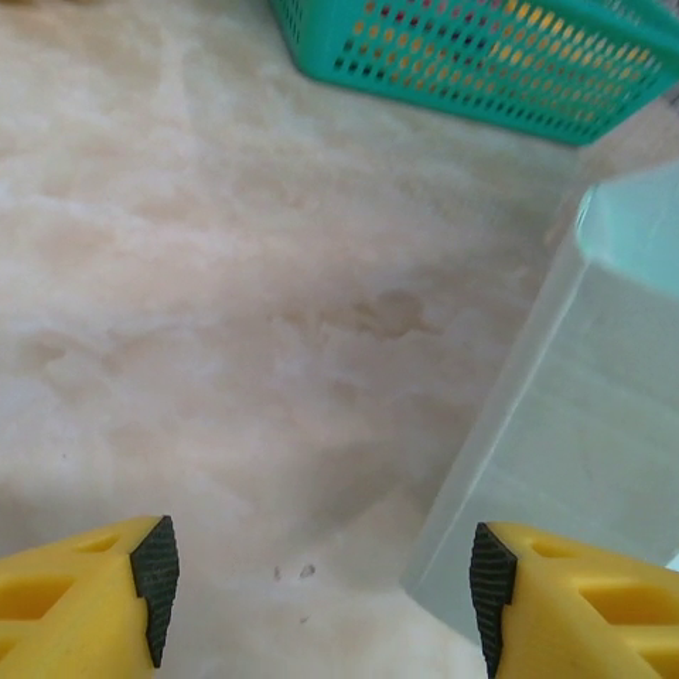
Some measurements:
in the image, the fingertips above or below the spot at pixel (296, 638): Above.
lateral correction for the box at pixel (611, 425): Right 5 centimeters.
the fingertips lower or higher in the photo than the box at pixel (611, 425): Lower.
